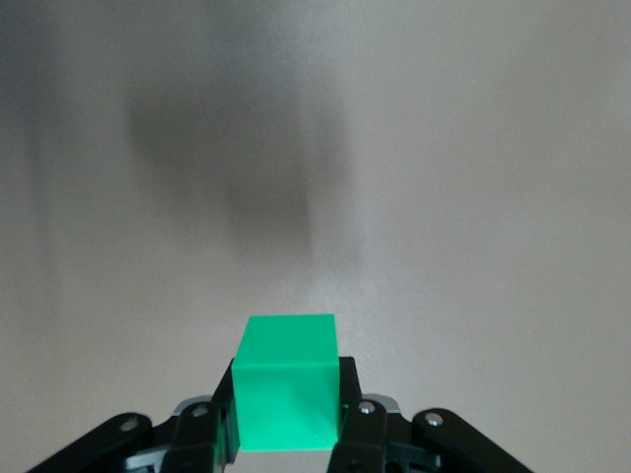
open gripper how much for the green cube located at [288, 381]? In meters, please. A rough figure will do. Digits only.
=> 0.04
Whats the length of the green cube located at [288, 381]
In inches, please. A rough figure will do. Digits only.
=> 2
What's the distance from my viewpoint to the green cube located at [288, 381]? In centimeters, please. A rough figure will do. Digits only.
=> 13
